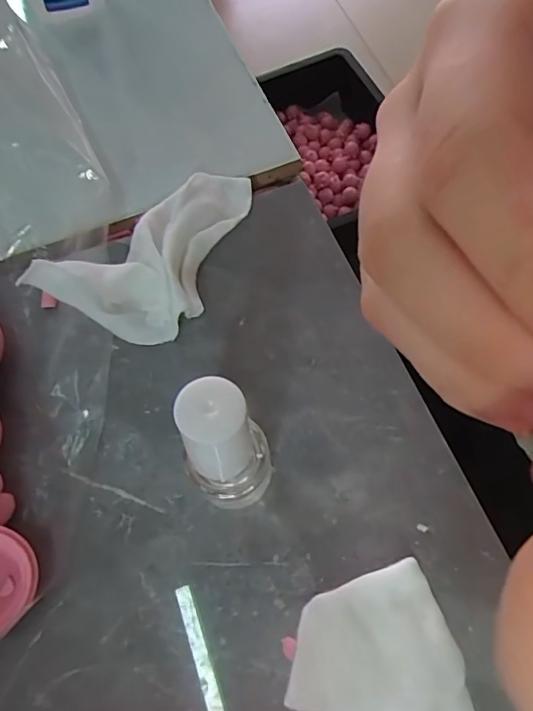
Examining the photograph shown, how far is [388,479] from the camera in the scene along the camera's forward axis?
0.15 metres

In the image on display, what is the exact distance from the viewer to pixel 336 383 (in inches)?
6.28

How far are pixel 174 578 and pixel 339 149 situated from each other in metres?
0.99

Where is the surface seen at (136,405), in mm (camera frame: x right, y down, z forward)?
(-42, 16, 159)

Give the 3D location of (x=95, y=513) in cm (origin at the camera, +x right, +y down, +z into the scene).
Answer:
(-5.1, 4.7, 14.6)

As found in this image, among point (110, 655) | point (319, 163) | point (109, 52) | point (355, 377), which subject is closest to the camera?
point (110, 655)

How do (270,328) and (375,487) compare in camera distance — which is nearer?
(375,487)

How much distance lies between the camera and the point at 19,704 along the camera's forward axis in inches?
5.02

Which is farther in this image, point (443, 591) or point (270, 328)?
point (270, 328)

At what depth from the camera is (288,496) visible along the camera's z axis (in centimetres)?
14.6

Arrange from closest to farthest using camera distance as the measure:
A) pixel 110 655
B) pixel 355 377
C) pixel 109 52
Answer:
pixel 110 655, pixel 355 377, pixel 109 52

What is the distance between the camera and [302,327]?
16.9 centimetres

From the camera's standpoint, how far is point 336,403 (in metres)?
0.16

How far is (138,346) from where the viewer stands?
0.17 meters

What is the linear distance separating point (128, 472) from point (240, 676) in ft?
0.21

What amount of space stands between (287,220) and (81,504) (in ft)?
0.40

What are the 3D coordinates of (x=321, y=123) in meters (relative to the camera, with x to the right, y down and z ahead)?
(0.115, -0.490, 1.031)

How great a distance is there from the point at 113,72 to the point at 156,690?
24.3cm

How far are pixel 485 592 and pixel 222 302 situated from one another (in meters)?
0.12

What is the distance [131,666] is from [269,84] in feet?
3.42

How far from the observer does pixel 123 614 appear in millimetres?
135

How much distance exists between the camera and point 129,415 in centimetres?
15.8
